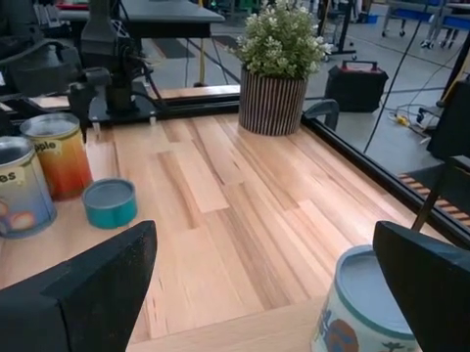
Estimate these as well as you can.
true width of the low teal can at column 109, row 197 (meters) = 0.059
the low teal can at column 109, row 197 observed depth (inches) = 16.0
